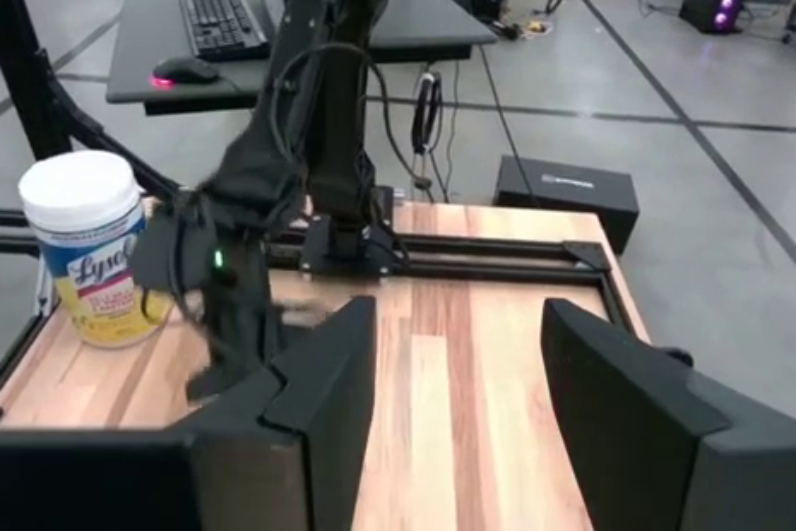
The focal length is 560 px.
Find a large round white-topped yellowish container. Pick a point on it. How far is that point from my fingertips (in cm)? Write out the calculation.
Where the fingertips would meet: pixel (461, 319), depth ≈ 10.9 cm
Large round white-topped yellowish container: pixel (77, 187), depth ≈ 55.2 cm
Ahead = object depth - fingertip depth = 55.2 - 10.9 = 44.3 cm
Right of the fingertips ≈ -34.0 cm
Down from the fingertips ≈ -5.5 cm
Straight-line distance = sqrt(ahead^2 + right^2 + down^2) = sqrt(44.3^2 + (-34.0)^2 + (-5.5)^2) = 56.1 cm
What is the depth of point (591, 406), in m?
0.082
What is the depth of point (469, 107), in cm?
316.9
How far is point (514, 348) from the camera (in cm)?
70.7
